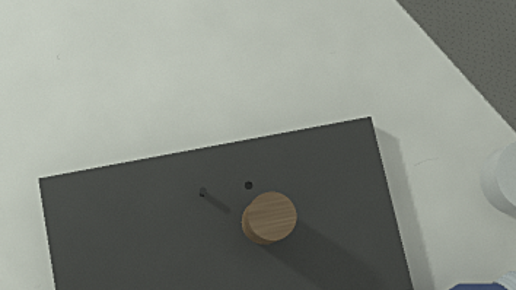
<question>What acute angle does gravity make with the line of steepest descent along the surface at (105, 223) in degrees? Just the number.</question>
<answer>90</answer>
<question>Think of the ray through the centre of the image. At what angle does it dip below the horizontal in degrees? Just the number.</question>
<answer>77</answer>
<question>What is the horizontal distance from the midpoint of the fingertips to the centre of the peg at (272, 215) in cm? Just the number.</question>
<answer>8.6</answer>
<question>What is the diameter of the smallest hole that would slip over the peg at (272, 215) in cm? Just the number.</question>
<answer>2.8</answer>
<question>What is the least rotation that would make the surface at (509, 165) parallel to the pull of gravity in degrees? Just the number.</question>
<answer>90</answer>
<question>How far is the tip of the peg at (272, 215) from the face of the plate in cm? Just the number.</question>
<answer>4.1</answer>
